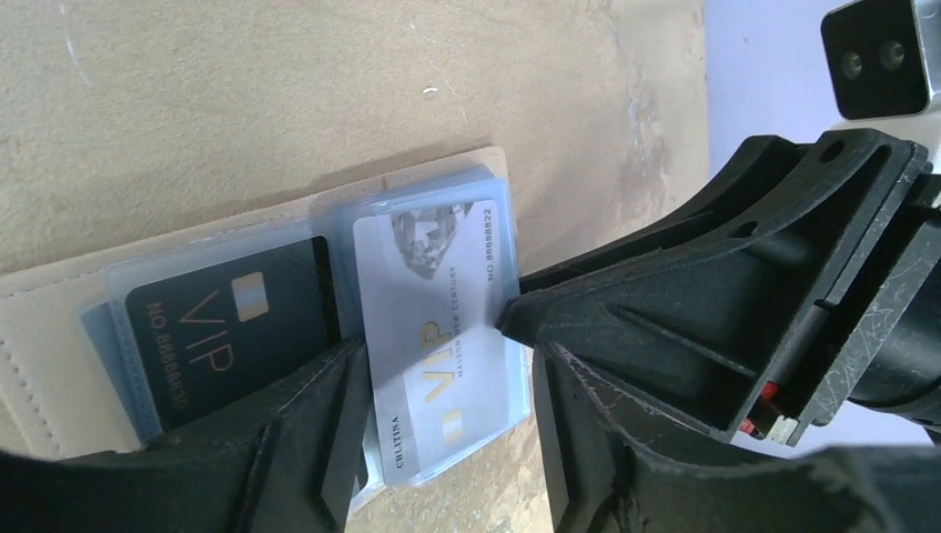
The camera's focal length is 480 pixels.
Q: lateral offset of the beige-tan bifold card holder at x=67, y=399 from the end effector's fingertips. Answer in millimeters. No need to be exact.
79 to the left
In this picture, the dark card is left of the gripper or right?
left
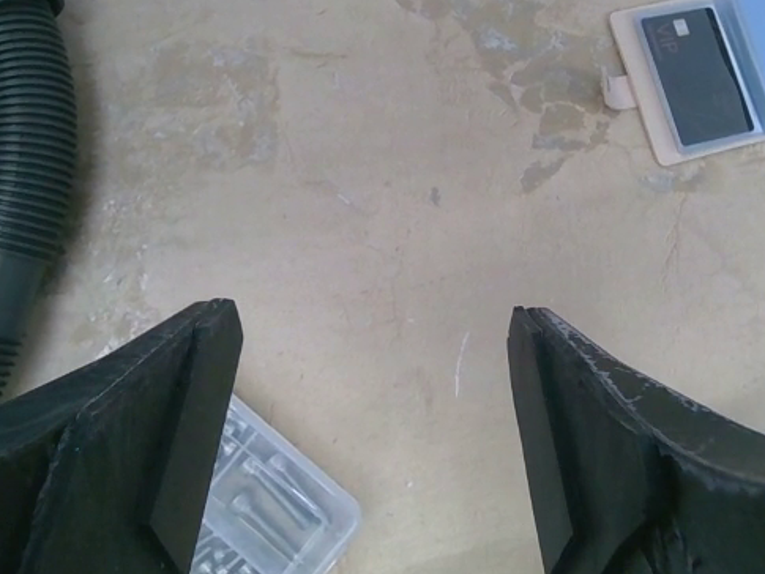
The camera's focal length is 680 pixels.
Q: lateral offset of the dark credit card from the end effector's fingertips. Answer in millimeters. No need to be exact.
195 to the right
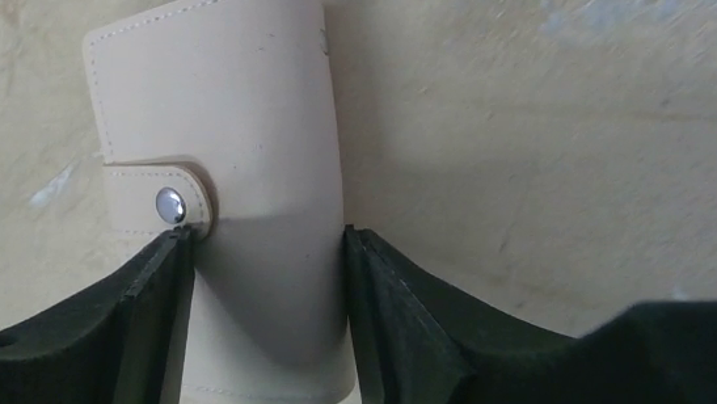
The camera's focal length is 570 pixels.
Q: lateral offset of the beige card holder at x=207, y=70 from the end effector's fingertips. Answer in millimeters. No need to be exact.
16 to the left
